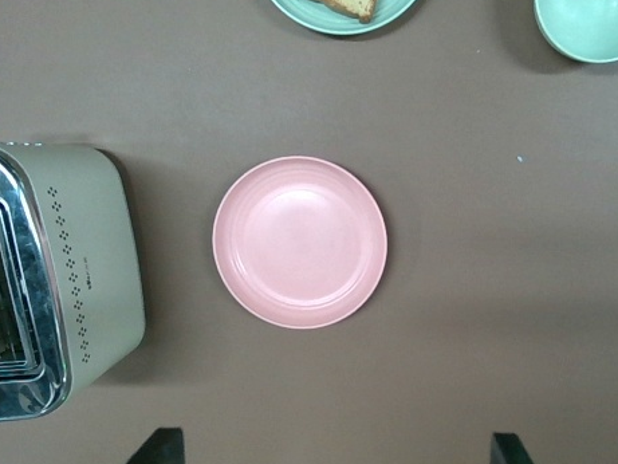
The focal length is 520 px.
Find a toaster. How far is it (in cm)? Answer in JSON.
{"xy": [35, 225], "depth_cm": 43.9}
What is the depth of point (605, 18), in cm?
54.0
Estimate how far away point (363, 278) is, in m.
0.606
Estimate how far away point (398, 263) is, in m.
0.613
